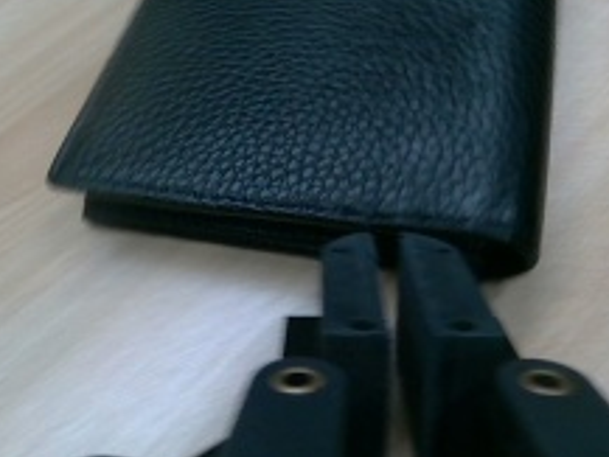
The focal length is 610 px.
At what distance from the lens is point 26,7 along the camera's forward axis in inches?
7.14

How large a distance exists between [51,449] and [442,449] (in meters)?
0.075

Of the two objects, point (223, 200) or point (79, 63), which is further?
point (79, 63)

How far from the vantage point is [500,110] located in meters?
0.104

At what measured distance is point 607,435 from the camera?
59 millimetres

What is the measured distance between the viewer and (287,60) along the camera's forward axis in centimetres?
12.4

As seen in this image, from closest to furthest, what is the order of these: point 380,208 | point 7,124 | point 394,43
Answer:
1. point 380,208
2. point 394,43
3. point 7,124

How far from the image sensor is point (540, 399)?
0.065 meters

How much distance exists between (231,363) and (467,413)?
5.4cm

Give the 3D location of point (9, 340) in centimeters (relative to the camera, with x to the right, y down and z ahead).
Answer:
(-6.0, 2.3, 12.5)

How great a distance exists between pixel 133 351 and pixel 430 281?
65mm

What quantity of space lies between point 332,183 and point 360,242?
12 mm

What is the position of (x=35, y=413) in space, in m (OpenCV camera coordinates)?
(-0.051, 0.035, 0.117)

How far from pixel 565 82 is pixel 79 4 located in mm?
134

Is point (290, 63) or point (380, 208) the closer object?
point (380, 208)

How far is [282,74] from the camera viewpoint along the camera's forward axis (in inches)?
4.76

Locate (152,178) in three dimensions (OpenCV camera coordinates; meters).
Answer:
(-0.027, -0.009, 0.109)

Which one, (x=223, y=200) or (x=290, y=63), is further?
(x=290, y=63)

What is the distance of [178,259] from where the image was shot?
12.9cm

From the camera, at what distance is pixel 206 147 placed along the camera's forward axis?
11.1 cm

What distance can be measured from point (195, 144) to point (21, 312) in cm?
5.4

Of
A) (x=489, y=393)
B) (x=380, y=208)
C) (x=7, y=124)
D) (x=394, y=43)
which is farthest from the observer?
(x=7, y=124)

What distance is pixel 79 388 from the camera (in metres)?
0.118
